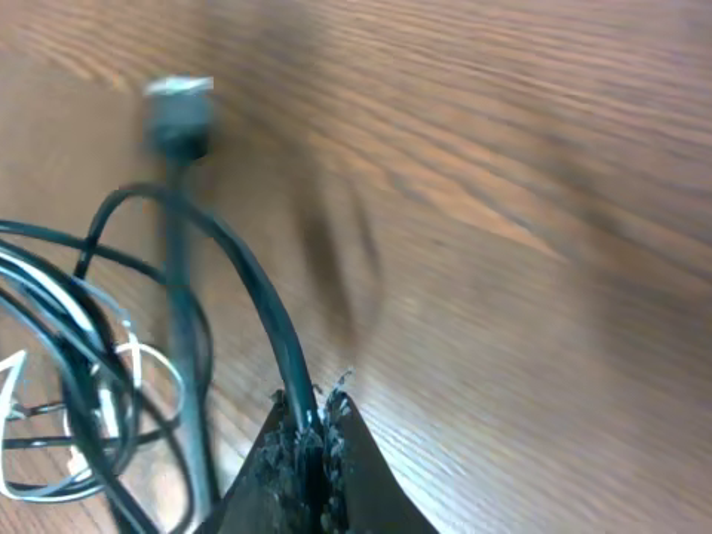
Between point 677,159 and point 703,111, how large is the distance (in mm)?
27

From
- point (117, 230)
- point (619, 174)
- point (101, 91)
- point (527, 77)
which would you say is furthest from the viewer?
point (101, 91)

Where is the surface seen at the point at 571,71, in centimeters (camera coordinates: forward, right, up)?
(27.7, 11.8, 10.7)

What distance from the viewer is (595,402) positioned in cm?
23.1

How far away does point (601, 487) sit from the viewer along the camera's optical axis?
8.72 inches

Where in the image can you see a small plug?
[178,113]

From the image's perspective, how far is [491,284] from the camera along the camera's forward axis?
0.847ft

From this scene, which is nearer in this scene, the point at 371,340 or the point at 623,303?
the point at 623,303

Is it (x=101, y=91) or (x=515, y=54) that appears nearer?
(x=515, y=54)

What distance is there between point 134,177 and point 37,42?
0.236m

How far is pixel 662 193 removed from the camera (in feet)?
0.809

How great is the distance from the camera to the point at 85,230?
0.359 metres

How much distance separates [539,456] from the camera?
23.1 cm

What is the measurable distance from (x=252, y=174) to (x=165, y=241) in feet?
0.261

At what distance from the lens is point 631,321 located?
23.6 centimetres

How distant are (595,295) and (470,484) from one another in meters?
0.108

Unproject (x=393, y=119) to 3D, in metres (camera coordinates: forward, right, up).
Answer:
(0.302, 0.022, 0.092)

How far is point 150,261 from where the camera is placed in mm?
330
